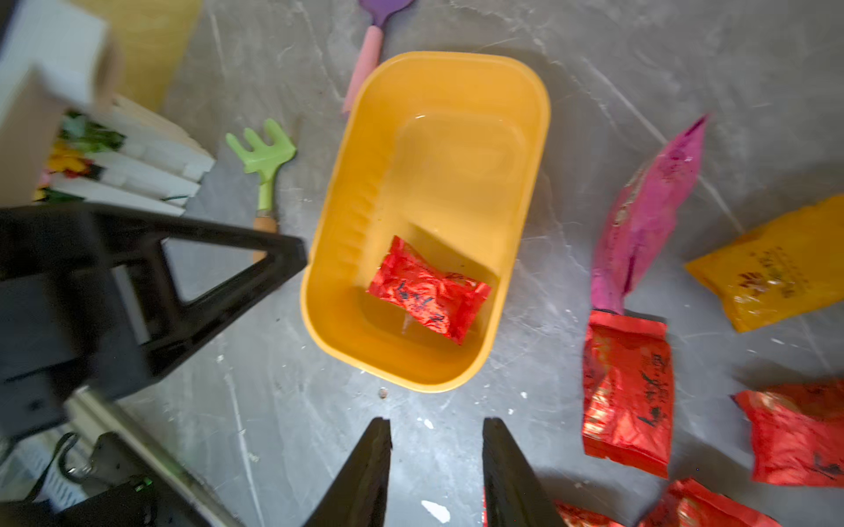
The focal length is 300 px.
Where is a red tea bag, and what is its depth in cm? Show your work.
Pixel: (443, 299)
Endpoints: (381, 265), (475, 316)
Size in the image = √((475 - 381)² + (316 - 265)²) = 107 px
Physical size ≈ 9.2 cm
Depth = focal length · physical size / size in the image = 300 · 9.2 / 107 = 25.8 cm
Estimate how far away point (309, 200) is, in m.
0.34
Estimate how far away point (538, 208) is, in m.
0.27
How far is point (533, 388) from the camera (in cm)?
25.4
